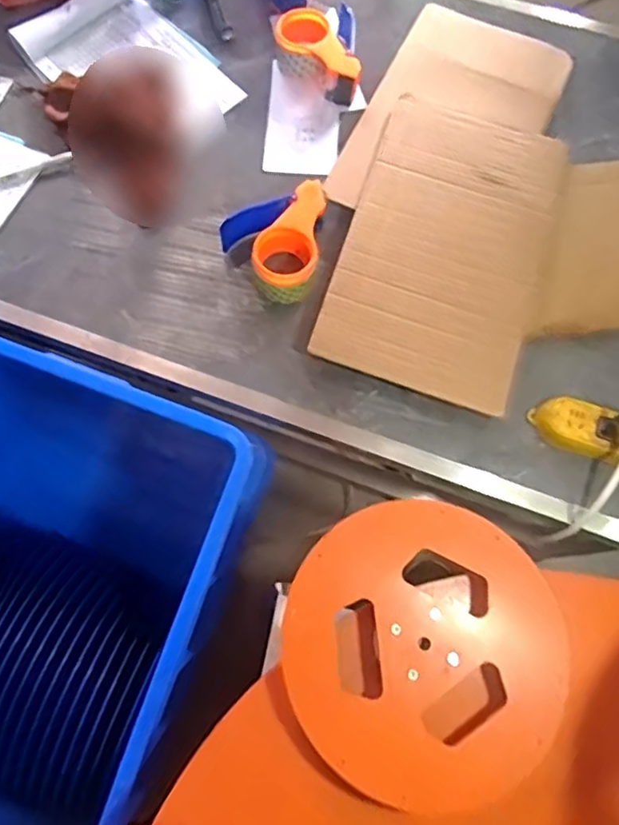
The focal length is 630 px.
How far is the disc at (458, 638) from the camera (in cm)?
62.2
